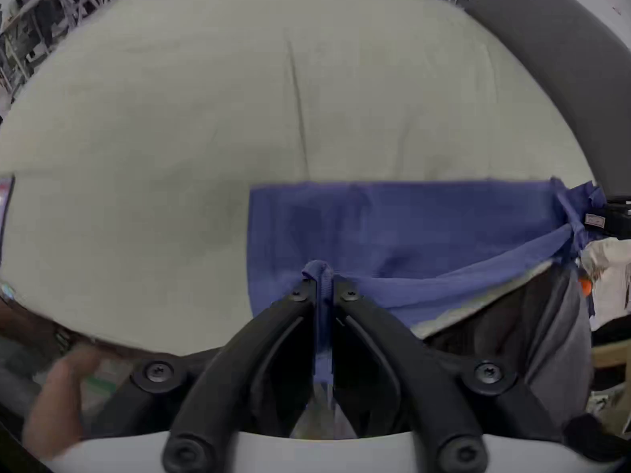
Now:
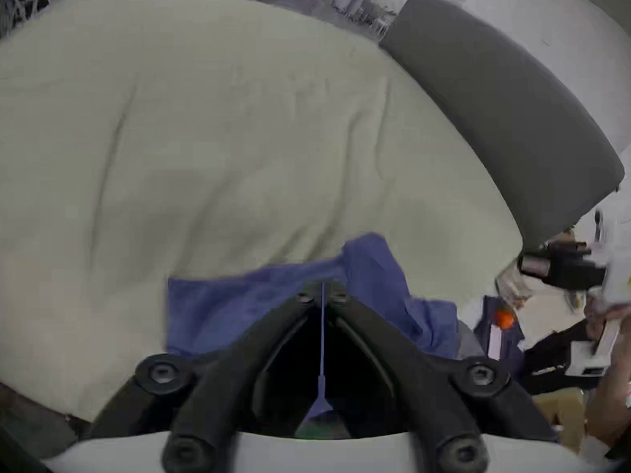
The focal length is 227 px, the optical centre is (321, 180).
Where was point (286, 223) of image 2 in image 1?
[459, 157]
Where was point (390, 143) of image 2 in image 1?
[505, 103]
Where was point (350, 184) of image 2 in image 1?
[490, 132]
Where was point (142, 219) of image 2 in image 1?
[349, 147]
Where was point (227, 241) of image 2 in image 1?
[424, 167]
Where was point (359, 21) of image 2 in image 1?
out of view
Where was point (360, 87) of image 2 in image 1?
[469, 51]
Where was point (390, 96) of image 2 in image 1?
[493, 61]
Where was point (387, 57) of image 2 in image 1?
[476, 23]
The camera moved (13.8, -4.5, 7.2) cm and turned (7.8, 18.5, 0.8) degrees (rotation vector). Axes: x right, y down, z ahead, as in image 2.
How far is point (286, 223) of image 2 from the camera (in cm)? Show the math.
Match in image 1: (459, 157)
Lens distortion: too large to triangulate
Estimated depth ≈ 26.8 cm
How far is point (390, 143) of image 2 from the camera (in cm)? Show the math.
Match in image 1: (505, 103)
Lens distortion: too large to triangulate
Estimated depth ≈ 49.4 cm
